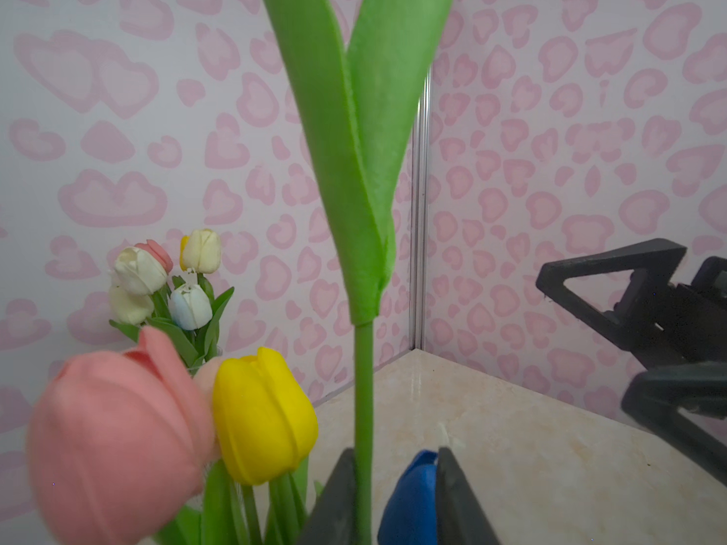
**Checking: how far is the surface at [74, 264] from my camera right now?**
411 mm.

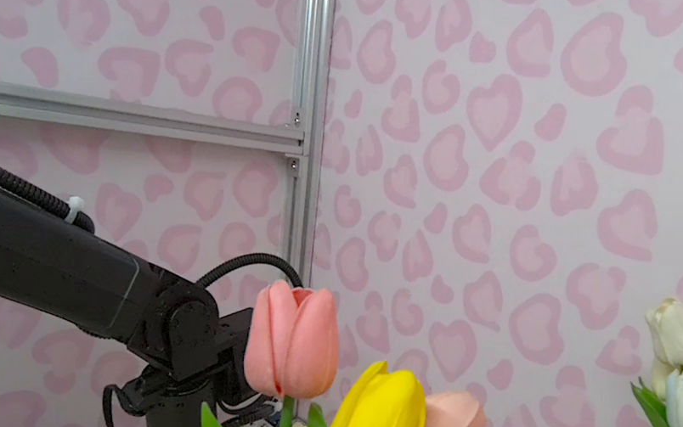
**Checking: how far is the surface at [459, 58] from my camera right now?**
694 mm.

